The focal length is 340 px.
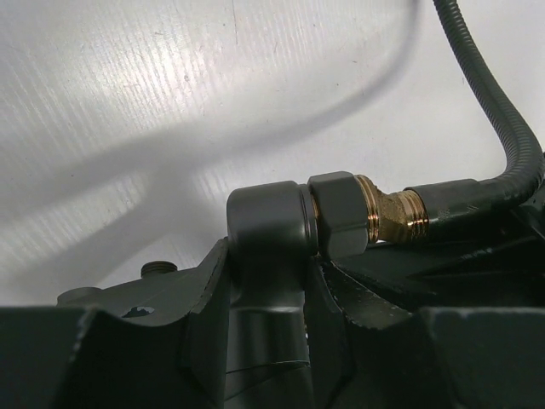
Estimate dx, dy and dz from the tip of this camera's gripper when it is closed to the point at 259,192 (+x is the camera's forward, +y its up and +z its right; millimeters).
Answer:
(-33, 23, -3)

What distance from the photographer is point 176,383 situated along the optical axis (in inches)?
2.53

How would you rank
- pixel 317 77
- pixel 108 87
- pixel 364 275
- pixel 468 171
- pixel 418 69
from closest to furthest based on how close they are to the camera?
pixel 364 275
pixel 108 87
pixel 317 77
pixel 418 69
pixel 468 171

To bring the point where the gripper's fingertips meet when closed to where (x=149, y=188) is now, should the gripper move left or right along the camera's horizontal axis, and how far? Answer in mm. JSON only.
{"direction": "left", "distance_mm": 71}

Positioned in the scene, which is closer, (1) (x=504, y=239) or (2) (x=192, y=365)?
(2) (x=192, y=365)

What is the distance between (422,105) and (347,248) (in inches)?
9.44

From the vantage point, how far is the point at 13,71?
14.9 cm

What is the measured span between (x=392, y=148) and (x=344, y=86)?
8.2 centimetres

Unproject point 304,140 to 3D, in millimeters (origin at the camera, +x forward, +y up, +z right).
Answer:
(245, 51, 23)

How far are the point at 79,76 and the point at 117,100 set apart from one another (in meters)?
0.019

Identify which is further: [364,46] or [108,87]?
[364,46]

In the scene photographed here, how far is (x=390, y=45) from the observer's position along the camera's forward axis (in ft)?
0.845

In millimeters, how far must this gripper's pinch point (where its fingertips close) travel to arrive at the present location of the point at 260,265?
33

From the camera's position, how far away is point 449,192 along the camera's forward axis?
4.88 inches

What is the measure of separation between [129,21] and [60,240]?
12.1 cm

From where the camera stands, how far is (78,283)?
0.642 feet

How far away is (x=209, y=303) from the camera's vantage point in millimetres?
88

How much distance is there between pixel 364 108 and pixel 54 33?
207 mm

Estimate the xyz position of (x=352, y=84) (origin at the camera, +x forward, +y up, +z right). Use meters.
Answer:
(0.251, 0.094, 0.060)

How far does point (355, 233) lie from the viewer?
0.111m

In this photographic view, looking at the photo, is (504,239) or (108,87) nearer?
(504,239)

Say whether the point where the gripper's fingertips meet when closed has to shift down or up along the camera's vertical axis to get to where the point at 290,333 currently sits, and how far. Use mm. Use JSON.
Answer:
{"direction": "down", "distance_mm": 31}

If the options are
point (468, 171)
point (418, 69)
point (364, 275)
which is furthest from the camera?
point (468, 171)

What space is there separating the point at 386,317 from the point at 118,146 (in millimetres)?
167

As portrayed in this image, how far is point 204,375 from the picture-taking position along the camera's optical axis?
0.277 ft

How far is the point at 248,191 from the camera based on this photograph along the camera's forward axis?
0.389 ft

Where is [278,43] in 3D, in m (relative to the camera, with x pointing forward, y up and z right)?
(0.209, 0.104, 0.003)
